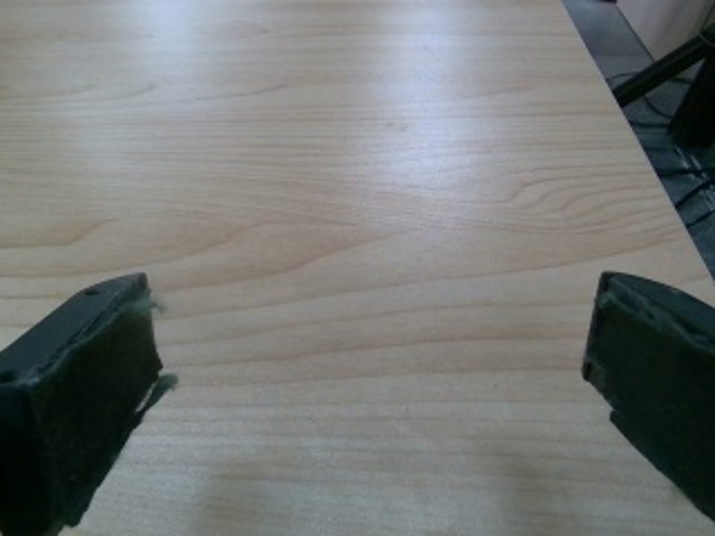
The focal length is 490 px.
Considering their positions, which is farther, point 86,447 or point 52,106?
point 52,106

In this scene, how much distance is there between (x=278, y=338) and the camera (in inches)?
5.50

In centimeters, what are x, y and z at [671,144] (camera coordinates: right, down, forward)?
(84.3, -33.4, 134.9)

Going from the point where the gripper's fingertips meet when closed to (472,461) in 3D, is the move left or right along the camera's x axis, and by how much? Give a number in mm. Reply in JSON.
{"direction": "right", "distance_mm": 25}

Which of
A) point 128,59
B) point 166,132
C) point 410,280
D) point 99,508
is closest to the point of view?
point 99,508

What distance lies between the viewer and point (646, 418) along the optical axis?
82 millimetres

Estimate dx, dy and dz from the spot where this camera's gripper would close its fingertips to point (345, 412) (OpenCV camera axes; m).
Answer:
(-0.006, 0.031, 0.013)

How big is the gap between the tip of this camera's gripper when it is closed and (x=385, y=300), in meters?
0.04

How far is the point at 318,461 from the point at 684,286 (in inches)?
4.74

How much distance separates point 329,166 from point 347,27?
0.13 meters

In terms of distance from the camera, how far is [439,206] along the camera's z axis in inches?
6.89

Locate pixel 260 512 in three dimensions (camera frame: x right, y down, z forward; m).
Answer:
(-0.022, 0.056, 0.110)

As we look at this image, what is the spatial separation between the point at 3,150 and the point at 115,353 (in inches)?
7.20

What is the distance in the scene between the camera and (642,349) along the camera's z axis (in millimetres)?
81

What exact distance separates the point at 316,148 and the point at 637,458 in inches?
5.87

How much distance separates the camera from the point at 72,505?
0.212 feet

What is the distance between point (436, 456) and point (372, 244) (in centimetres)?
7.1

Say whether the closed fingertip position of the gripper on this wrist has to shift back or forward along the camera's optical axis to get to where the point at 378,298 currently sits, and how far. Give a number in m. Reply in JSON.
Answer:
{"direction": "forward", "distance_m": 0.036}

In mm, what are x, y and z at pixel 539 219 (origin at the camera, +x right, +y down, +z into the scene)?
(62, -17, 171)

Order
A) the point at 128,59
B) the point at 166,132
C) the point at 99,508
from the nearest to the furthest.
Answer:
the point at 99,508 → the point at 166,132 → the point at 128,59

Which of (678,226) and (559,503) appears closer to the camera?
(559,503)

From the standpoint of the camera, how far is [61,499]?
0.203 ft

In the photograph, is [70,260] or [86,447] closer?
[86,447]

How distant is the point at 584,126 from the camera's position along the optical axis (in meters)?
0.21

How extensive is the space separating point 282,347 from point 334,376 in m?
0.02

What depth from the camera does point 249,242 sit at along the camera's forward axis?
0.16 m

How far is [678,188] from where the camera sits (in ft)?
4.12
